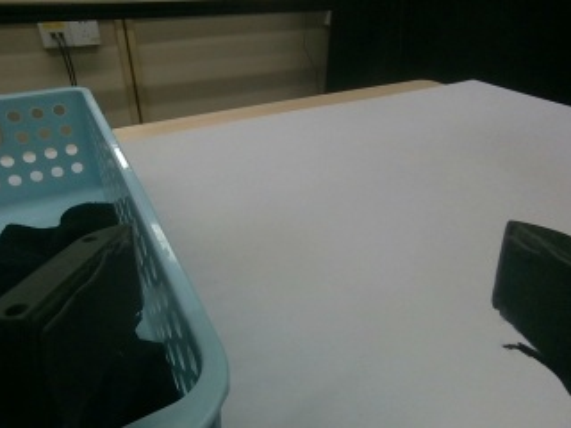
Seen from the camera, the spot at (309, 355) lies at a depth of 198mm.
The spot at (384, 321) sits 219mm from the camera.
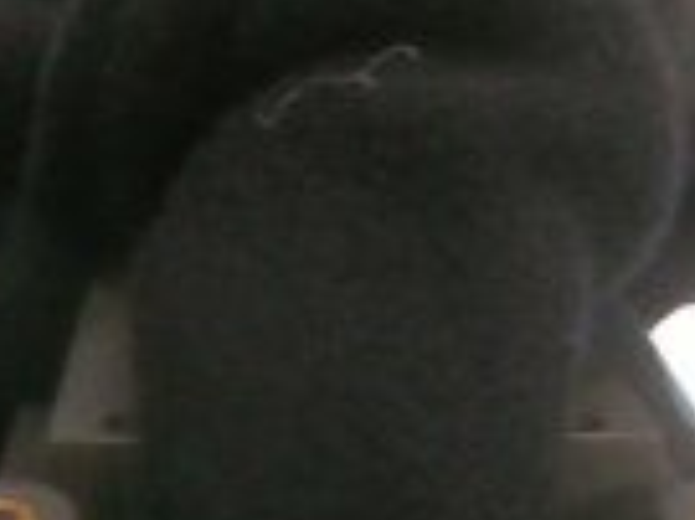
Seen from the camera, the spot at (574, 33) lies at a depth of 79mm.
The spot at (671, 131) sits 82mm from the camera.
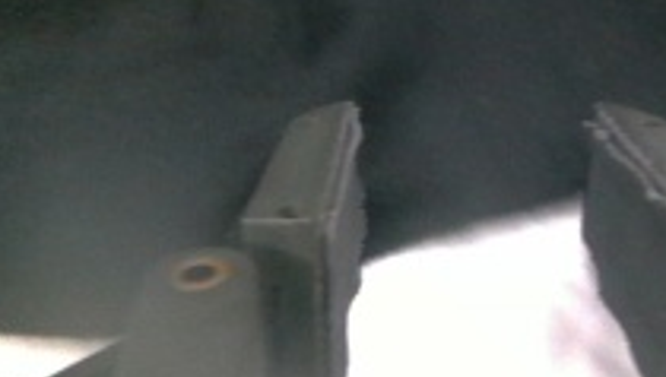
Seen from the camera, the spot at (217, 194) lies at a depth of 104mm.
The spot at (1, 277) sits 101mm from the camera.
